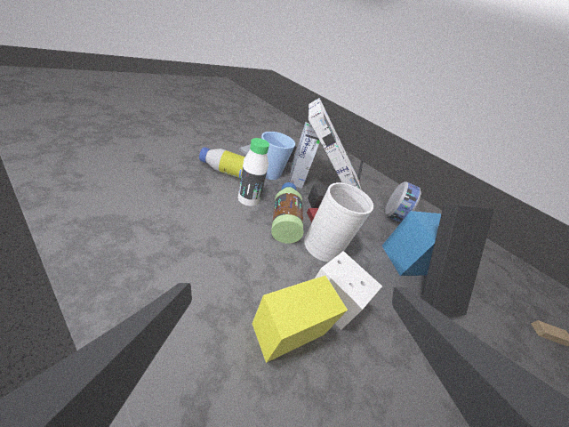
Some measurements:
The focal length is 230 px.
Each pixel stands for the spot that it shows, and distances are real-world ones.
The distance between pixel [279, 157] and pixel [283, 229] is 18 centimeters.
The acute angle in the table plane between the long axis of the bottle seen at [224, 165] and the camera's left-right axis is 11 degrees.
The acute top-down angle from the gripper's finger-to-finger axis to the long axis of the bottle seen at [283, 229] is 90 degrees.
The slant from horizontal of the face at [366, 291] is 1 degree.
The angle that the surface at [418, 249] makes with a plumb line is 0 degrees.
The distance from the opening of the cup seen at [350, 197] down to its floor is 11 centimeters.
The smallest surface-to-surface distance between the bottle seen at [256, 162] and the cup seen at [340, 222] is 11 centimeters.
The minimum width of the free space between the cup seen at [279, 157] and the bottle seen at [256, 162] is 6 centimeters.
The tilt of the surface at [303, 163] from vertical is 0 degrees.
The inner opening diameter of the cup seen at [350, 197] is 6 centimeters.
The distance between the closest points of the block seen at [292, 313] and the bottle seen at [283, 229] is 10 centimeters.
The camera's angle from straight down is 50 degrees.
